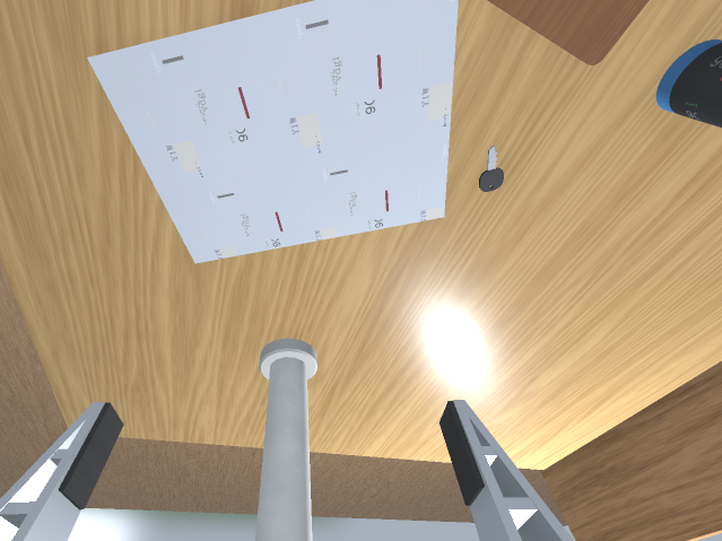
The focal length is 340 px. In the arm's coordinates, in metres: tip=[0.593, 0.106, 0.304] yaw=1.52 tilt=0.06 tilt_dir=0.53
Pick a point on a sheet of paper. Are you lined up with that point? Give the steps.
Sheet of paper: at (294, 120)
Going straight down, the gripper lands at: (291, 139)
Offset right in the image ≈ 0.003 m
Offset up in the image ≈ 0.017 m
Image right, in the arm's axes = (cos(yaw), sin(yaw)) = (cos(1.52), sin(1.52)) = (0.051, 0.999)
Image up, in the arm's axes = (-sin(yaw), cos(yaw)) = (-0.999, 0.051)
Move = offset right · image right + offset up · image up = 0.003 · (0.051, 0.999) + 0.017 · (-0.999, 0.051) = (-0.017, 0.004) m
Goal = tip + move = (0.593, 0.106) + (-0.017, 0.004) = (0.576, 0.110) m
Length of the move = √((-0.017)² + 0.004²) = 0.017 m
Lined up (within 0.02 m)? 0.017 < 0.02, so yes
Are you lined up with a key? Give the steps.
Key: at (492, 174)
Going straight down, the gripper lands at: (291, 139)
Offset right in the image ≈ 0.207 m
Offset up in the image ≈ -0.037 m
Image right, in the arm's axes = (cos(yaw), sin(yaw)) = (cos(1.52), sin(1.52)) = (0.051, 0.999)
Image up, in the arm's axes = (-sin(yaw), cos(yaw)) = (-0.999, 0.051)
Move = offset right · image right + offset up · image up = 0.207 · (0.051, 0.999) + (-0.037) · (-0.999, 0.051) = (0.048, 0.205) m
Goal = tip + move = (0.593, 0.106) + (0.048, 0.205) = (0.641, 0.311) m
Length of the move = √(0.048² + 0.205²) = 0.211 m
Lined up (within 0.02 m)? 0.211 ≥ 0.02, so no
